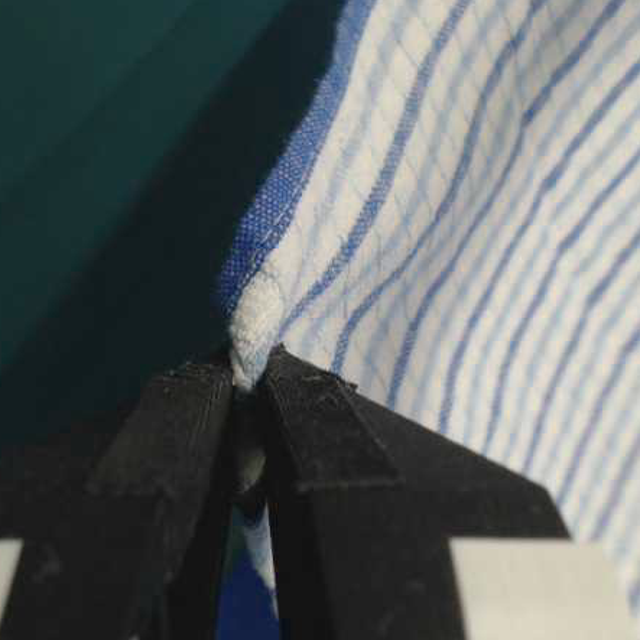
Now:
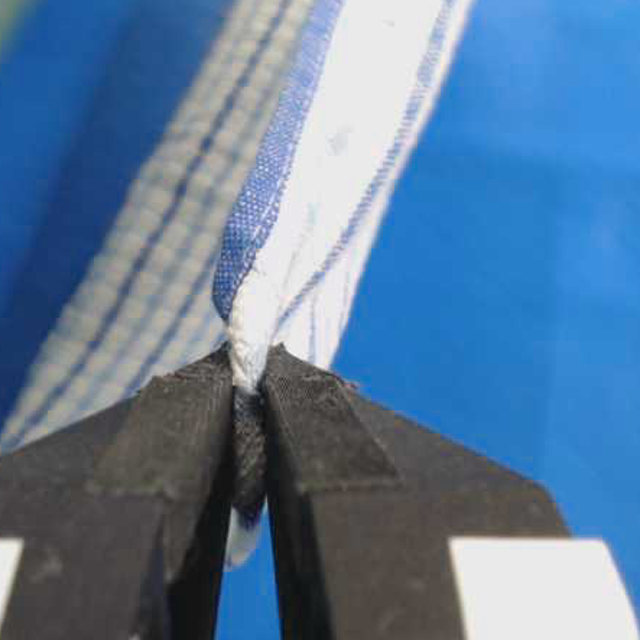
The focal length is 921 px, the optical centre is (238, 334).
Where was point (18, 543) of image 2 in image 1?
on the gripper
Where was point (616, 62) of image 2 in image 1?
out of view
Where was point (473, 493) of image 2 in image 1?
on the gripper
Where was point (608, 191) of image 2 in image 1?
out of view
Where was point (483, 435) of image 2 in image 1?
out of view
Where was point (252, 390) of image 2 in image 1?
moved
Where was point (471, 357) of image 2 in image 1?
out of view
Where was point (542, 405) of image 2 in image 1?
out of view
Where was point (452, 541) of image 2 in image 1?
on the gripper
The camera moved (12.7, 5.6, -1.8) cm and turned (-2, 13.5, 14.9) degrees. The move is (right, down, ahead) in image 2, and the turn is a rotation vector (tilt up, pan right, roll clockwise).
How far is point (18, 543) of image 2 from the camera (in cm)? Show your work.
Match in image 1: it moves with the camera, so can't triangulate
Estimated depth: about 7.9 cm
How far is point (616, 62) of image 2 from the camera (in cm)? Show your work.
Match in image 1: out of view, so can't triangulate
Estimated depth: about 36.5 cm
